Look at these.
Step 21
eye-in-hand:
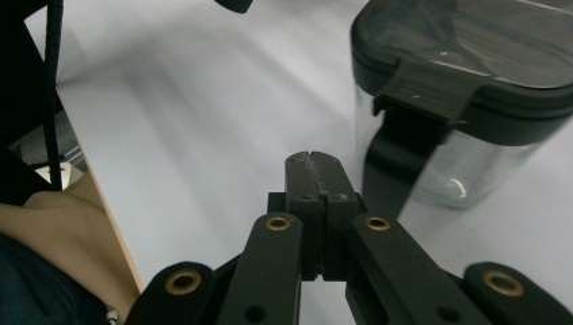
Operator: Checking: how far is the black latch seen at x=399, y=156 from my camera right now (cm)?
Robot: I'd estimate 9.3 cm.
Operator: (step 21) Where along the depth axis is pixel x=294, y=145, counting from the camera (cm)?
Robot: Its depth is about 19.1 cm.
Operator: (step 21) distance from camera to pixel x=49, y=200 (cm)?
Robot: Close to 25.8 cm.
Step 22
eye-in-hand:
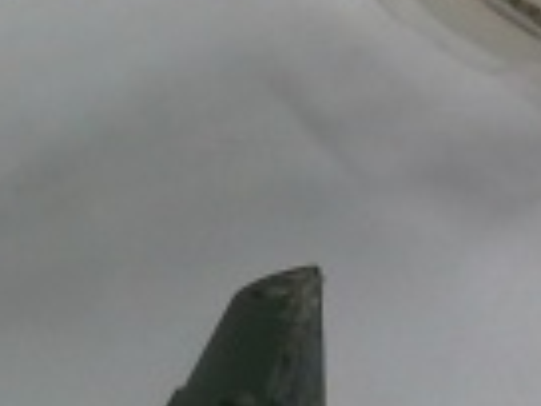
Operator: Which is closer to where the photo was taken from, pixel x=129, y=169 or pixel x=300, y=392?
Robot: Pixel x=300, y=392 is closest.
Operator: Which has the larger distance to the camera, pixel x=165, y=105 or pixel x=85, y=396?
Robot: Pixel x=165, y=105, it's more distant.
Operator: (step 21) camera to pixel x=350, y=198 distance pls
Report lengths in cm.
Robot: 7.8 cm from the camera.
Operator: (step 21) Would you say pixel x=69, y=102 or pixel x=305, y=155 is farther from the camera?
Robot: Pixel x=69, y=102 is the more distant one.
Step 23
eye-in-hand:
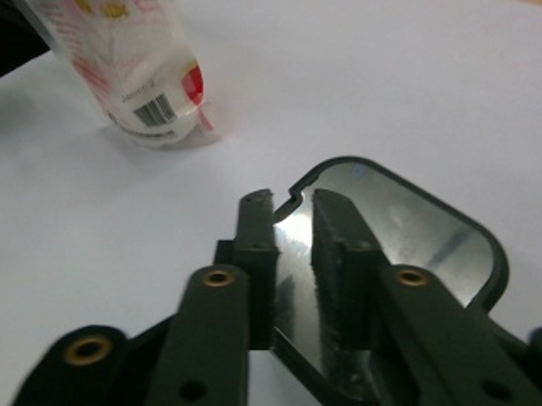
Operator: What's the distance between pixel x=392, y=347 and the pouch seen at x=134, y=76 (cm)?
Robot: It's about 21.3 cm.
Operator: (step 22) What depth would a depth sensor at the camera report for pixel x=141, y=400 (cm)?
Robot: Maybe 24.5 cm.
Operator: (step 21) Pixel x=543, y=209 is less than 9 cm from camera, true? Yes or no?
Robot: No.
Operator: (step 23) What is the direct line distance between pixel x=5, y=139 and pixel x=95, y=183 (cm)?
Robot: Best guess: 13.9 cm.
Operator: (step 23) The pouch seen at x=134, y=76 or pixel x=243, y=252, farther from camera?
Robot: The pouch seen at x=134, y=76 is further.
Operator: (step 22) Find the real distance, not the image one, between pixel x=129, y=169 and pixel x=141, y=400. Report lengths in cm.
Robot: Roughly 9.6 cm.
